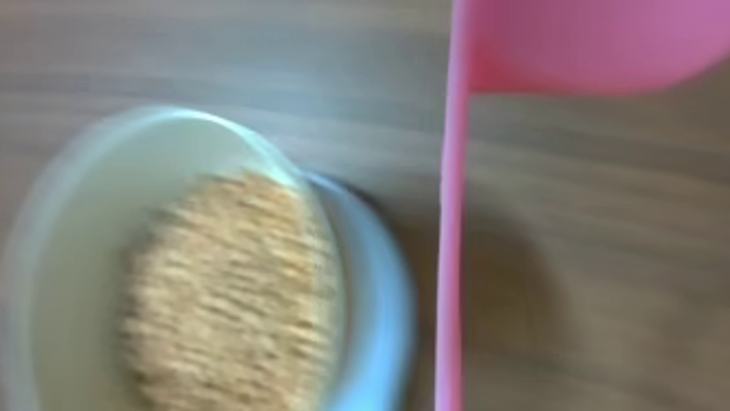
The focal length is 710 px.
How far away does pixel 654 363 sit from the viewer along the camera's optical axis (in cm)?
29.9

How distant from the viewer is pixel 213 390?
0.341 metres

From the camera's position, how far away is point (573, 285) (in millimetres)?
321

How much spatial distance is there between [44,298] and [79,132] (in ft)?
0.553

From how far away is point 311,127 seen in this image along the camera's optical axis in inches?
15.77

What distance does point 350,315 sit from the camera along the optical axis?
30.7 cm

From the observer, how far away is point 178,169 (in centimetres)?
34.8

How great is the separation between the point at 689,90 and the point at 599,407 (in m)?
0.149

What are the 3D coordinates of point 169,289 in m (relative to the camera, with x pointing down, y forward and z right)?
(0.041, 0.355, -0.094)

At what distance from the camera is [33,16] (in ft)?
1.709

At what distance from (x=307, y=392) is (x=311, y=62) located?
0.185m

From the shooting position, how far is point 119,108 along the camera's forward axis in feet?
1.541

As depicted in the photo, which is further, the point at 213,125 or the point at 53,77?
the point at 53,77

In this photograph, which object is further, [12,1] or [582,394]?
[12,1]

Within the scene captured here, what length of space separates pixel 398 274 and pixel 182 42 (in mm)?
212

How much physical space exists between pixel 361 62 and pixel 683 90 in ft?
0.553

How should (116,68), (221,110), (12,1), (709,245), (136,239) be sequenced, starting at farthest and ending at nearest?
(12,1) > (116,68) > (221,110) > (136,239) > (709,245)

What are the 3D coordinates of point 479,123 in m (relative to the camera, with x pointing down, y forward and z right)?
(-0.041, 0.355, 0.059)

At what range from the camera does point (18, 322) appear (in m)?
0.337

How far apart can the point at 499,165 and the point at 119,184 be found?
0.592ft

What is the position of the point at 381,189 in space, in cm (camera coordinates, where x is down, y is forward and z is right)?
(-0.8, 37.5, 1.0)

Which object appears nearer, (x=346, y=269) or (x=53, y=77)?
(x=346, y=269)

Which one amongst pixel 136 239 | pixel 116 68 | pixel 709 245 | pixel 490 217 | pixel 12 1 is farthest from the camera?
pixel 12 1
